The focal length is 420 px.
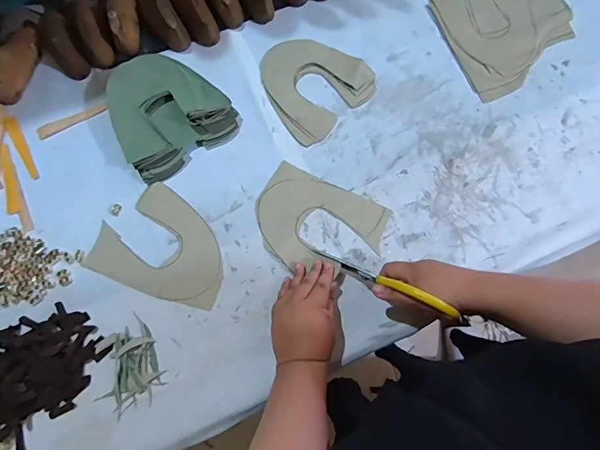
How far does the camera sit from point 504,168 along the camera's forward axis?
638 mm

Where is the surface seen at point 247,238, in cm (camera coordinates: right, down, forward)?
(-7.6, 2.0, 61.9)

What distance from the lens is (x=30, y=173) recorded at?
0.66 m

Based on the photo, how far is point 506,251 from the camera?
1.969ft

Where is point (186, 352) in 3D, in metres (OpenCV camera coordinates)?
(-0.154, 0.173, 0.576)

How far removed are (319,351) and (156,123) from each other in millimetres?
417

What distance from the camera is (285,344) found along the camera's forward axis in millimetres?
528

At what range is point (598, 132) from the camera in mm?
650

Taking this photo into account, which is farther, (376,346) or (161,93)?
(161,93)

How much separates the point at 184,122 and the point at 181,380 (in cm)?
37.8

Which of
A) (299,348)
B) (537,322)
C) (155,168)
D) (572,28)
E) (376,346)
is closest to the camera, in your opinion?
(537,322)

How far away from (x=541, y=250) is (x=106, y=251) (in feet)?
2.08

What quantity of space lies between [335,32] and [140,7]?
333mm

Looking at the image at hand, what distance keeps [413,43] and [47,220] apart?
646 millimetres

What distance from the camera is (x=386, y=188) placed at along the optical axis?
2.081 ft

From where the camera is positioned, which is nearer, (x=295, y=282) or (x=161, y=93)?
(x=295, y=282)

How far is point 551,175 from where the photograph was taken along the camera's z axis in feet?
2.07

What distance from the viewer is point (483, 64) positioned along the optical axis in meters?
0.69

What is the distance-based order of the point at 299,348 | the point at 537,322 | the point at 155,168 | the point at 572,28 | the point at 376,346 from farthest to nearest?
1. the point at 572,28
2. the point at 155,168
3. the point at 376,346
4. the point at 299,348
5. the point at 537,322

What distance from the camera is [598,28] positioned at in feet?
2.30

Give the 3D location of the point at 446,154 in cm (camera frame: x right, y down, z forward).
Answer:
(23.0, -11.0, 64.8)

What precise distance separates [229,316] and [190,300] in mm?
61

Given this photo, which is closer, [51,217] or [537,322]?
[537,322]
